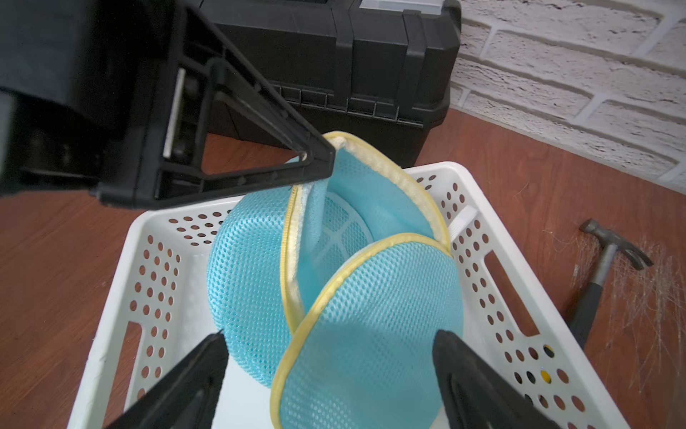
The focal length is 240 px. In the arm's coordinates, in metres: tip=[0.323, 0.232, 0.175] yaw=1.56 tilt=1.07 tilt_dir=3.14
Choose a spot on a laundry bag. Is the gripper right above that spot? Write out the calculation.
Laundry bag: at (249, 283)
Going straight down, the gripper lands at: (332, 371)
Offset right in the picture ≈ -0.050 m
Offset up in the picture ≈ 0.036 m
Picture right, in the arm's axes = (cos(yaw), sin(yaw)) = (cos(1.56), sin(1.56)) = (0.011, 1.000)
Picture up, in the arm's axes = (-sin(yaw), cos(yaw)) = (-1.000, 0.011)
Move = offset right × picture right + offset up × picture up = -0.050 × (0.011, 1.000) + 0.036 × (-1.000, 0.011) = (-0.037, -0.050) m
Goal = tip + move = (0.323, 0.232) + (-0.037, -0.050) = (0.286, 0.182) m
Distance to move = √((-0.037)² + (-0.050)²) = 0.062 m
Lined up (within 0.02 m)? 0.062 ≥ 0.02, so no
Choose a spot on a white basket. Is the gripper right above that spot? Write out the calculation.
White basket: at (122, 267)
Going straight down, the gripper lands at: (332, 371)
Offset right in the picture ≈ -0.176 m
Offset up in the picture ≈ 0.063 m
Picture right, in the arm's axes = (cos(yaw), sin(yaw)) = (cos(1.56), sin(1.56)) = (0.011, 1.000)
Picture up, in the arm's axes = (-sin(yaw), cos(yaw)) = (-1.000, 0.011)
Move = offset right × picture right + offset up × picture up = -0.176 × (0.011, 1.000) + 0.063 × (-1.000, 0.011) = (-0.065, -0.175) m
Goal = tip + move = (0.323, 0.232) + (-0.065, -0.175) = (0.258, 0.057) m
Distance to move = √((-0.065)² + (-0.175)²) = 0.187 m
Lined up (within 0.02 m)? 0.187 ≥ 0.02, so no
